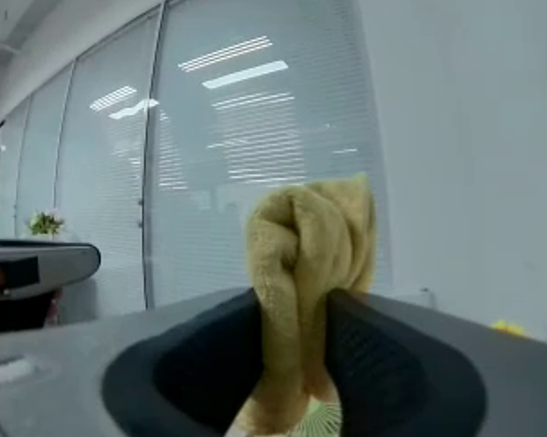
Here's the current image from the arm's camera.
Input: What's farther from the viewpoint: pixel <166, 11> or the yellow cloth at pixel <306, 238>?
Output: pixel <166, 11>
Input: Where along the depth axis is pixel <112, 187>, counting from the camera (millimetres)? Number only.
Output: 1397
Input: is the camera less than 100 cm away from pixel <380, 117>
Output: yes
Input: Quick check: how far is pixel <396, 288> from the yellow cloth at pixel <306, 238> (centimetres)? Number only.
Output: 78.9
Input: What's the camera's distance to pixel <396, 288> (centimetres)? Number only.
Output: 77.8
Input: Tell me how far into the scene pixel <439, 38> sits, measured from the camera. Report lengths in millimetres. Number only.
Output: 665
